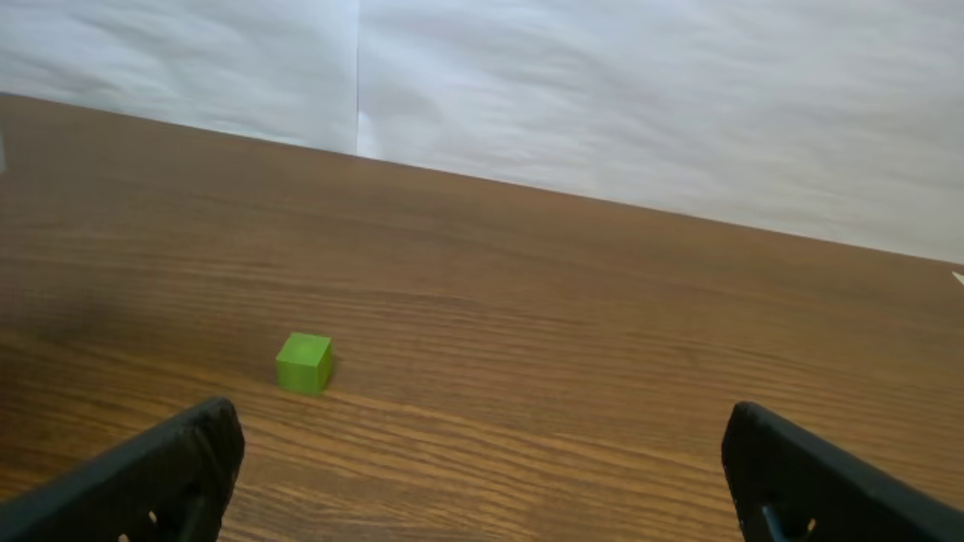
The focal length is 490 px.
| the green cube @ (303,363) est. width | 0.035 metres |
